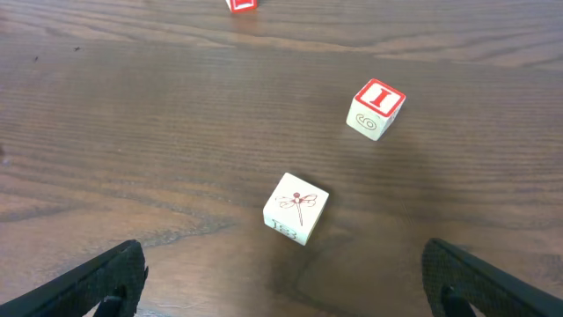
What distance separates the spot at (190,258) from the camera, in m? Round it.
0.18
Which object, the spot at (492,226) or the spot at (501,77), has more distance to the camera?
spot at (501,77)
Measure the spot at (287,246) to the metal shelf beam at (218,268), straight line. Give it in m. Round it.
Metal shelf beam not visible
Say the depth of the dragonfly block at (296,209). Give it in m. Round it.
0.17
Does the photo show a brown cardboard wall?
No
